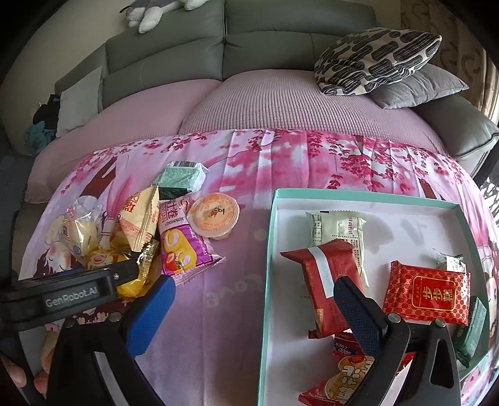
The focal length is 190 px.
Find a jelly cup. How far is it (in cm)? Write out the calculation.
Position in the image: (215, 215)
Endpoints: (200, 235), (227, 194)
Span in the image = √((227 - 200)² + (235 - 194)²) = 49 px
True span ≈ 4.7 cm
Distance from the camera = focal length × true span / span in the image = 190 × 4.7 / 49 = 18.2 cm
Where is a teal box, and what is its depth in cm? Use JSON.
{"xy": [271, 218], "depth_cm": 17.0}
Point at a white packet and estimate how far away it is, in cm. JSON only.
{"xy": [337, 231], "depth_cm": 16.5}
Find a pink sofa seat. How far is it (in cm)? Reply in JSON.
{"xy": [280, 103], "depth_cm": 36.9}
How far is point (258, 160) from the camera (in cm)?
26.1
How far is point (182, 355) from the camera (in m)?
0.131
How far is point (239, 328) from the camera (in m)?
0.145
